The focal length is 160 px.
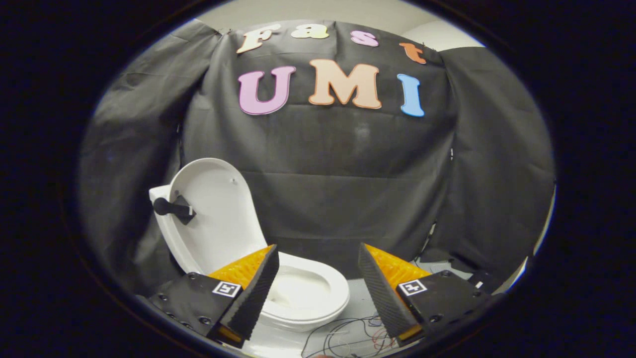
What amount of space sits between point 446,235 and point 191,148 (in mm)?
1707

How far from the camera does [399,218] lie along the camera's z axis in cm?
81.0

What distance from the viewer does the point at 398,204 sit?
803mm

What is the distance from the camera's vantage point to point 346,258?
2.713 feet

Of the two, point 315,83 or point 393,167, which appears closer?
point 315,83

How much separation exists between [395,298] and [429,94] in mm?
1075

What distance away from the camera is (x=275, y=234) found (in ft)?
2.571

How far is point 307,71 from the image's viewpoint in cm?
58.4

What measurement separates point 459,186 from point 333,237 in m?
0.897

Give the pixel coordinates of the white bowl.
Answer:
(310,293)

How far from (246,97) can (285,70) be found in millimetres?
247

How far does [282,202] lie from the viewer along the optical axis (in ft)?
2.467

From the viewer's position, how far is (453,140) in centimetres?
75.3

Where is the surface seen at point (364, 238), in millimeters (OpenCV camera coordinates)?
(231, 329, 813)

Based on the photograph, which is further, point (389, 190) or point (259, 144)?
point (389, 190)

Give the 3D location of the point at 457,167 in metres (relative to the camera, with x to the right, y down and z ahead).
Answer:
(0.876, -0.135, 0.773)

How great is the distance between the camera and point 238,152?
0.695m
